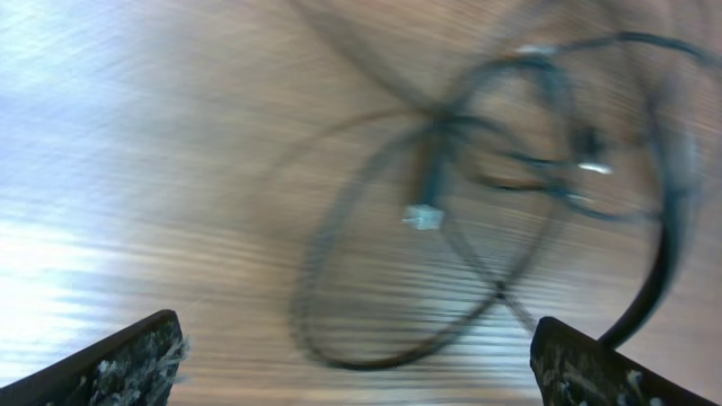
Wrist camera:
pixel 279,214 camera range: 197 millimeters
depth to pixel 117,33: 155 millimeters
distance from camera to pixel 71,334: 183 millimeters
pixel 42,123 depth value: 156 millimeters
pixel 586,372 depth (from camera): 74 millimeters
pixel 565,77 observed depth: 225 millimeters
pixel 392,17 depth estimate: 186 millimeters
